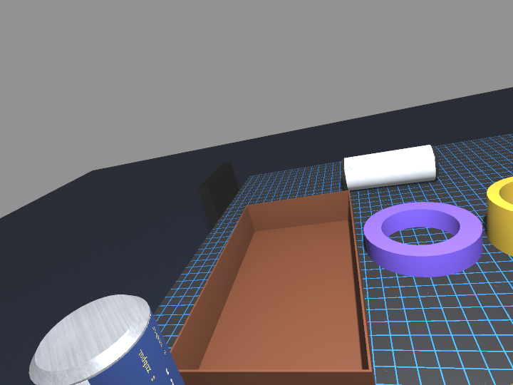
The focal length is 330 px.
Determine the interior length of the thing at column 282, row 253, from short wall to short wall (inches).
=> 10.5
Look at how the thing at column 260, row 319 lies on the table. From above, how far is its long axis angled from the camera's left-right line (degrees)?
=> 78
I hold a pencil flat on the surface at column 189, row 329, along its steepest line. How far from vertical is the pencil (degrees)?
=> 0
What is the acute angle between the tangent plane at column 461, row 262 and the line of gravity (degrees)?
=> 0
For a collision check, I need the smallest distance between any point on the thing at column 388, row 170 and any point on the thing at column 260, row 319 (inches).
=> 3.1
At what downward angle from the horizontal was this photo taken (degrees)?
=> 20
